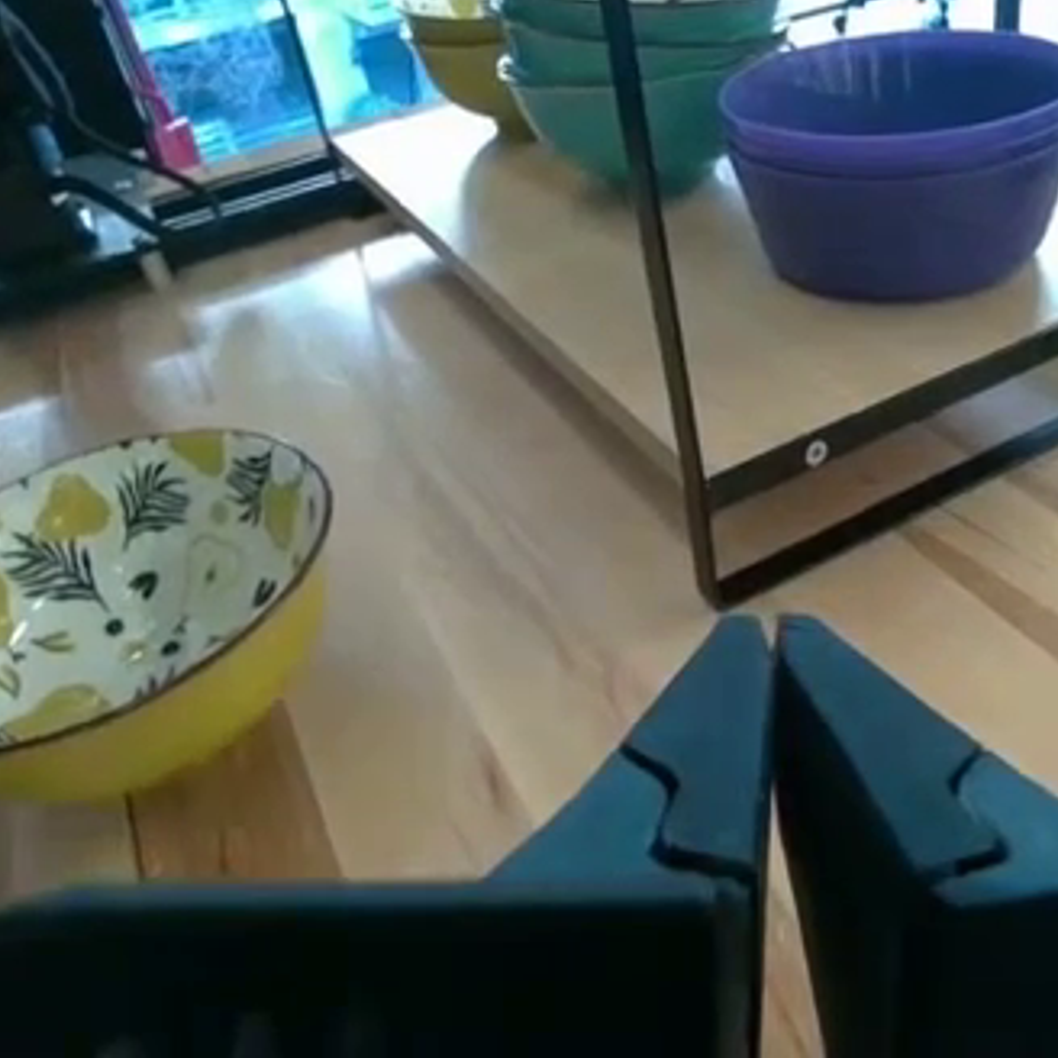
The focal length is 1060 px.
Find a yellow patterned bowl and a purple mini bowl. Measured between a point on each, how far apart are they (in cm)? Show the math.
Yellow patterned bowl: at (111, 591), depth ≈ 29.9 cm
Purple mini bowl: at (898, 240), depth ≈ 31.4 cm
Offset across the image ≈ 24.8 cm
Depth offset = 31.4 − 29.9 = 1.5 cm
Distance = √(offset across the image² + depth offset²) = √(24.8² + 1.5²) = 24.8 cm
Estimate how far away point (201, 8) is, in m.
3.035
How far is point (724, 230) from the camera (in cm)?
39.8
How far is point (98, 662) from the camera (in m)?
0.291
